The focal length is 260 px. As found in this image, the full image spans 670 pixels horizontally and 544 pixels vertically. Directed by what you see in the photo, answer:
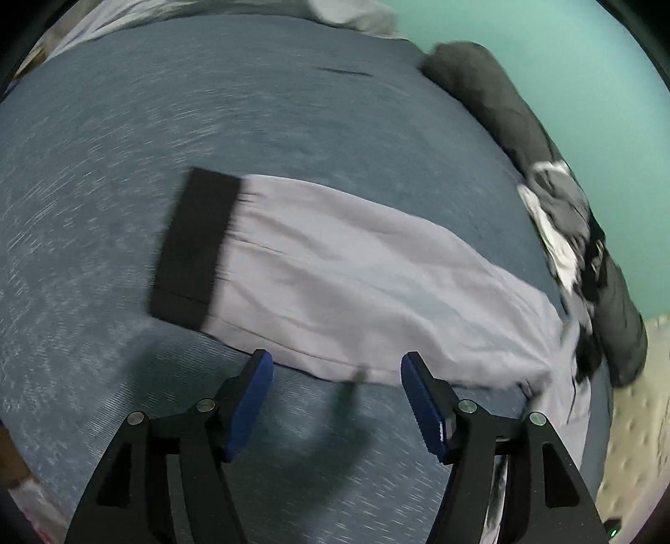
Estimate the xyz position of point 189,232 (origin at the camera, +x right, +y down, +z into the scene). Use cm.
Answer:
(-9.4, -3.6, 14.0)

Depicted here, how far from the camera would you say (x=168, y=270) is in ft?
0.418

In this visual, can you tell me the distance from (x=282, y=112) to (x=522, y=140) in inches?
26.99

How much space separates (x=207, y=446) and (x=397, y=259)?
6.87 inches

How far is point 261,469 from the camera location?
0.113 metres

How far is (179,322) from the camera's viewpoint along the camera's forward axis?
123 mm

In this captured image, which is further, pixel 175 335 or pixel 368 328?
pixel 368 328

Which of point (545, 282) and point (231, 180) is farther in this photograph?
point (545, 282)

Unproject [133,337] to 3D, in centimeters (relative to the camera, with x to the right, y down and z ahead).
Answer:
(-11.2, 2.6, 10.5)

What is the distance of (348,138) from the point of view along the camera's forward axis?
23.3cm

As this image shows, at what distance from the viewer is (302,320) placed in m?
0.151

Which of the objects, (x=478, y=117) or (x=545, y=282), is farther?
(x=478, y=117)

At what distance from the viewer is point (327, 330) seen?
0.509 feet

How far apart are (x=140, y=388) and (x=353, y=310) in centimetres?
13.5

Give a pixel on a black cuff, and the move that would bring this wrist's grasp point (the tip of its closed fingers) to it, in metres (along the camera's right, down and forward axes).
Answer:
[193,242], offset (-0.089, -0.063, 0.008)

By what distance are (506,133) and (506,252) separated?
47.3 cm

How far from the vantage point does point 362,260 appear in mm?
177

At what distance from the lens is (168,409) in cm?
10.3
